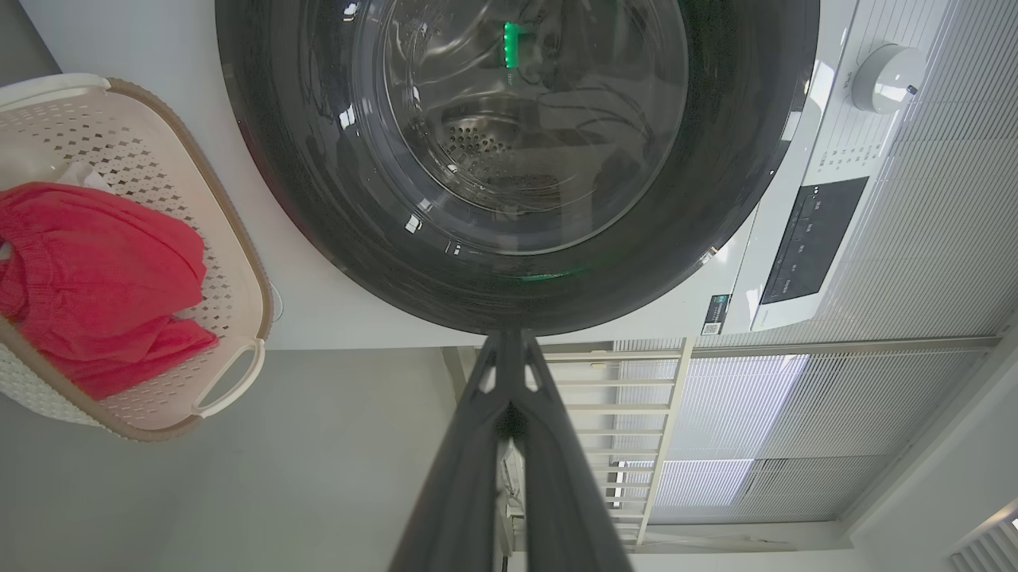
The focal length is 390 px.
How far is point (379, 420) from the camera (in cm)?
115.4
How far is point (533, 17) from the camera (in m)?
0.369
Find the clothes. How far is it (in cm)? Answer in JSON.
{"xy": [95, 271], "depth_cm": 31.2}
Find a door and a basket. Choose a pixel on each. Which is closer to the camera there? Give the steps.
Door: pixel (318, 207), depth ≈ 39.9 cm
Basket: pixel (247, 278), depth ≈ 47.7 cm
Comparison: 39.9 < 47.7
Answer: door
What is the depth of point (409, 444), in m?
1.377
